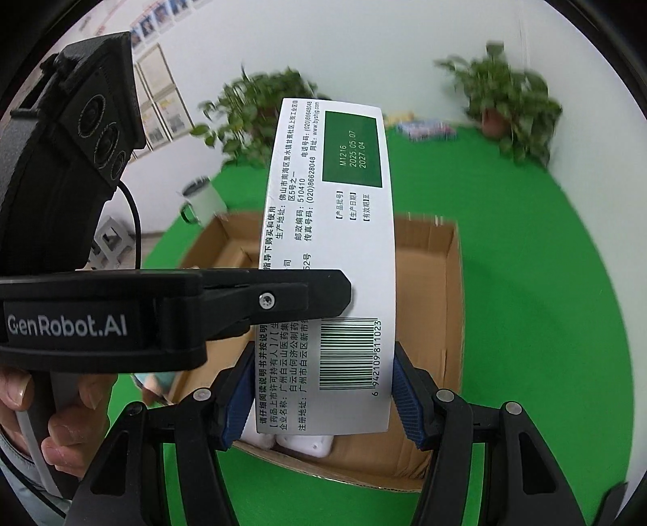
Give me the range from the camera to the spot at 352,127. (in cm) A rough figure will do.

Looks like 12 cm.

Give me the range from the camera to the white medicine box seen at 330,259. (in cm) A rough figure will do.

Looks like 11 cm.

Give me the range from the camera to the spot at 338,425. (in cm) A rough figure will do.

Looks like 10 cm.

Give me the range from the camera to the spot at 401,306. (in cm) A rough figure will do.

Looks like 36 cm.

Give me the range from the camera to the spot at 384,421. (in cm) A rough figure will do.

Looks like 10 cm.

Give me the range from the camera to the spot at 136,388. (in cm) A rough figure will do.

Looks like 36 cm.

